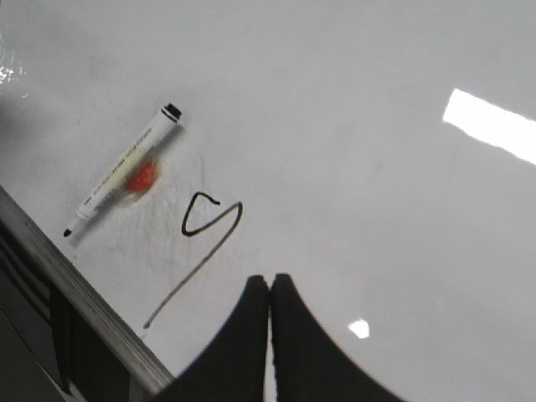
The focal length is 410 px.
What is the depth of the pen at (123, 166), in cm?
33.5
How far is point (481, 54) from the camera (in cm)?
28.1
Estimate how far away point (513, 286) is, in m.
0.24
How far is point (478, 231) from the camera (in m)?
0.26
